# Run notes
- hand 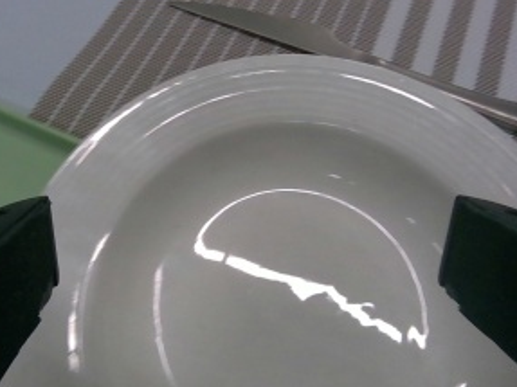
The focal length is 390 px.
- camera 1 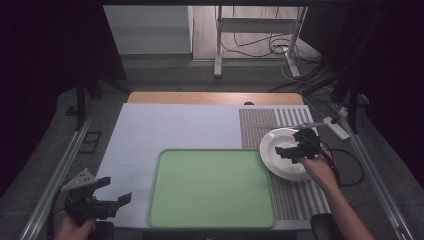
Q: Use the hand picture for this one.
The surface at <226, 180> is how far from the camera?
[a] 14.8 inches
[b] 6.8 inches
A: b
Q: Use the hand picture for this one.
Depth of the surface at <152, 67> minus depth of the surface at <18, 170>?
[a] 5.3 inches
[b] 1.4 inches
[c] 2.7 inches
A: b
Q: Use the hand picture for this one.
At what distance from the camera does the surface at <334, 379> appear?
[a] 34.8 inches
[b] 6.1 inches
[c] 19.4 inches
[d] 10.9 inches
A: b
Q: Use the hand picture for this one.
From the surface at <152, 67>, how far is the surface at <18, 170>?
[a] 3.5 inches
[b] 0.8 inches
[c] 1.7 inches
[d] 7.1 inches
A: a
